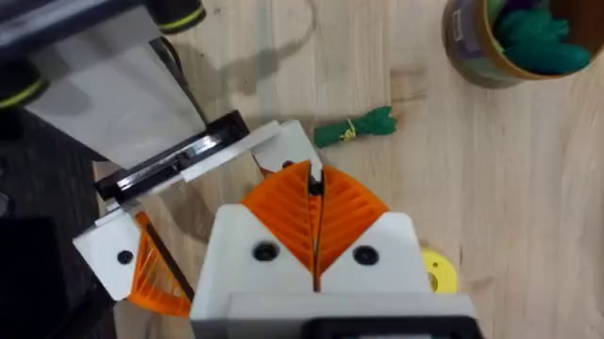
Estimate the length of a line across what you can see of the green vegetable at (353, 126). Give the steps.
Real size ~ 9.8 cm
Endpoints: (314, 134), (395, 118)
Apparent size = sqrt((395 - 314)**2 + (134 - 118)**2) = 83 px
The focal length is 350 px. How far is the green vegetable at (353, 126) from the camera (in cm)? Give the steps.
Distance from the camera = focal length * real size / apparent size = 350 * 9.8 / 83 = 41.3 cm
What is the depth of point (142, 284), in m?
0.247
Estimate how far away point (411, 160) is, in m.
0.437
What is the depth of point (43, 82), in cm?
13.1
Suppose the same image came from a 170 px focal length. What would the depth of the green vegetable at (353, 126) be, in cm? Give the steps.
Distance from the camera = focal length * real size / apparent size = 170 * 9.8 / 83 = 20.1 cm
